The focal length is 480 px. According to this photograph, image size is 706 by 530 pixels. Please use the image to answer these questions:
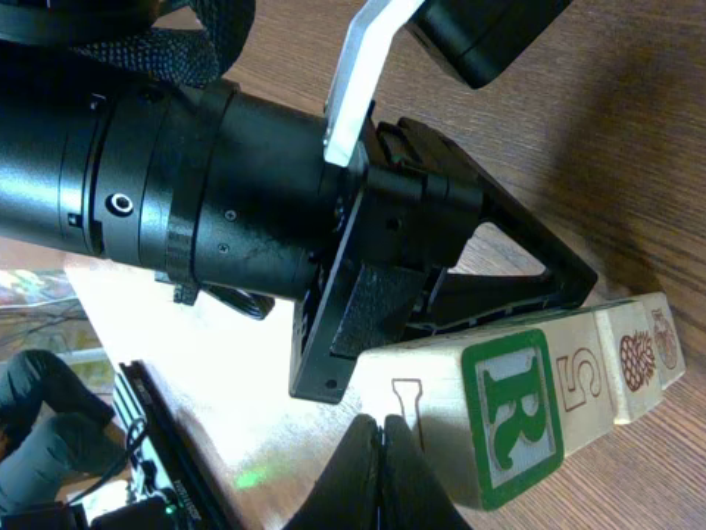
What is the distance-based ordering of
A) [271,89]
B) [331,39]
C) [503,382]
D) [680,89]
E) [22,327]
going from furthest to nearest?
[22,327] > [271,89] > [331,39] > [680,89] > [503,382]

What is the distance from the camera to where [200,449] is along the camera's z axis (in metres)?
0.44

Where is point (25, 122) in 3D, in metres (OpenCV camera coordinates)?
(-0.075, -0.033, 0.113)

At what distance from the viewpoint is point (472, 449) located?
0.275 feet

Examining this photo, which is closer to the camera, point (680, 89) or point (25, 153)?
point (25, 153)

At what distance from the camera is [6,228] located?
0.402 feet

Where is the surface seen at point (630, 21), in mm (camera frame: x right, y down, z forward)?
(103, -91, 170)

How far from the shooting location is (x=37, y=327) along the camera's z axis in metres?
2.14

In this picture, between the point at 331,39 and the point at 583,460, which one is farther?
the point at 331,39

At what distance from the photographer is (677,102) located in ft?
0.53

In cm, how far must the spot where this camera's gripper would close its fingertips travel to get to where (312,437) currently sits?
23.8

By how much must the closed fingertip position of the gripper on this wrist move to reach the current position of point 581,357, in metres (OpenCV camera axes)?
(0.052, -0.012, 0.021)

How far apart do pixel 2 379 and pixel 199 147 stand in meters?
1.94

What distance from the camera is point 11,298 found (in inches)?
88.76

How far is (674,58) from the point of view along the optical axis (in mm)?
160

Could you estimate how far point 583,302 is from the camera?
168 millimetres

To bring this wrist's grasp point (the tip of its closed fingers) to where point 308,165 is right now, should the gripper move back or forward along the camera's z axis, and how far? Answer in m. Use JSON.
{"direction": "forward", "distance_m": 0.030}

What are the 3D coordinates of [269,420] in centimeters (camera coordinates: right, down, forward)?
(-6.0, 11.4, 35.3)

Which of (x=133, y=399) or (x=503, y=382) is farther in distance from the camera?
(x=133, y=399)

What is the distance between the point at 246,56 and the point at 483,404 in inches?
13.75

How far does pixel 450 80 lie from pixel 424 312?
0.440 ft

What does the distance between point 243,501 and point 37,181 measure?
34.3 cm

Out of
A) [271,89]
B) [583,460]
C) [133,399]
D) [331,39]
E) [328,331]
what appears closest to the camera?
[328,331]

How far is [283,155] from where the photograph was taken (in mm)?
124

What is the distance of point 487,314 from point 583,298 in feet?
0.13

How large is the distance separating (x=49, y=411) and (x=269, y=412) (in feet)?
5.38

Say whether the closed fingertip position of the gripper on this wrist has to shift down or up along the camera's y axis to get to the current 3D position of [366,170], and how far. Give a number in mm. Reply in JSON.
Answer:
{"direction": "up", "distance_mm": 54}
